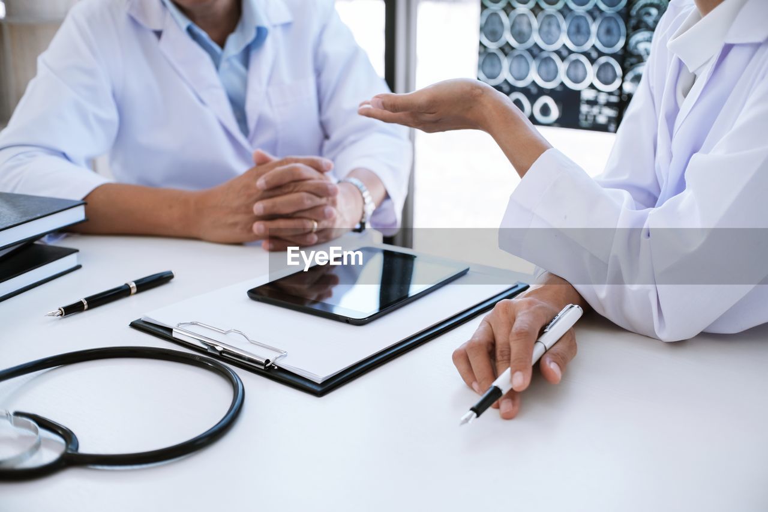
Q: distance between the black tablet at pixel x=360, y=284 and the black fountain pen at pixel x=114, y=293? Roughly is fine. Approximately 248 millimeters.
From the camera, how far is the black fountain pen at pixel x=114, y=293? Roughly is fine. Approximately 1020 millimeters.
Taking the white and silver pen at pixel x=538, y=351 as the reference, how far behind it is the black tablet at pixel x=360, y=284 in depth? Roughly is fine. Approximately 200 millimeters.
Find the distance between the spot at x=59, y=384 and the camera. Roughly is fine. Approximately 848 millimeters.
